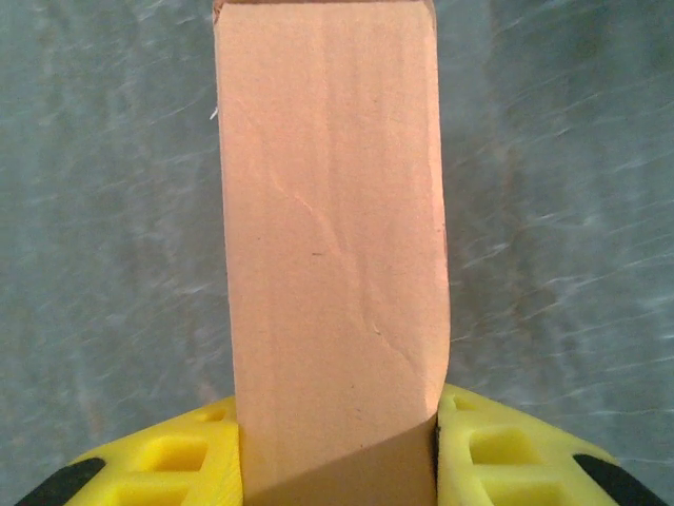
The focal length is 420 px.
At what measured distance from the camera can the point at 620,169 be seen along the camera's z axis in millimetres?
145

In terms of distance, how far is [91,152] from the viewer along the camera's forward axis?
0.240 m

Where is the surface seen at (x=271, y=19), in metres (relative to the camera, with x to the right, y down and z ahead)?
(-0.011, -0.042, 0.074)

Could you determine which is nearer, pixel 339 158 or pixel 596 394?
pixel 339 158

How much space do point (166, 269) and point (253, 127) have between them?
0.176 metres

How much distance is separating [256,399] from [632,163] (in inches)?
5.85

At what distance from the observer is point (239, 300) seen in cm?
7.4

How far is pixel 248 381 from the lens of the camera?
2.89 inches

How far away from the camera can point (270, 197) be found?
2.90 inches

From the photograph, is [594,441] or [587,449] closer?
[587,449]

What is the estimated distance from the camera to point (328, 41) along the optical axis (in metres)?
0.074

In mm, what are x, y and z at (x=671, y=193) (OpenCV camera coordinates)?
(116, -21, 140)

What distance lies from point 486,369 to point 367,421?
4.50 inches

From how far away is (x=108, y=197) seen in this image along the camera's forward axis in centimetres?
23.9

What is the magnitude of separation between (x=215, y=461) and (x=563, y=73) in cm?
16.4

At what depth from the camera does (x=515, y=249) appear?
0.527 ft

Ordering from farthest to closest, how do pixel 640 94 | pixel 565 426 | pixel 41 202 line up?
pixel 41 202 > pixel 565 426 > pixel 640 94

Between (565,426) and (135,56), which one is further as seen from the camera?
(135,56)

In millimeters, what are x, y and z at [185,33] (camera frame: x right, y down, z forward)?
(-73, -111, 206)

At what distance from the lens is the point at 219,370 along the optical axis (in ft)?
0.731

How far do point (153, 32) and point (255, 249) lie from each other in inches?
7.78

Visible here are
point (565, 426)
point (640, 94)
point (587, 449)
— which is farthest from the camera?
point (565, 426)

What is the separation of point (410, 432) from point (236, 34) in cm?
7.7
